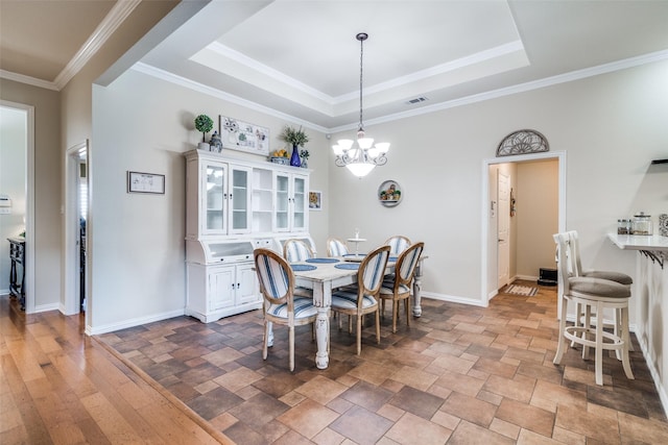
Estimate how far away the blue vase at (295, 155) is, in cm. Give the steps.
Edge pixels: (295, 143), (295, 166)
Real size ≈ 35.8 cm
Size in pixels = 166 - 143 = 23 px
Focal length ≈ 320 px
Distance from the camera = focal length * real size / size in pixels = 320 * 35.8 / 23 = 498.1 cm
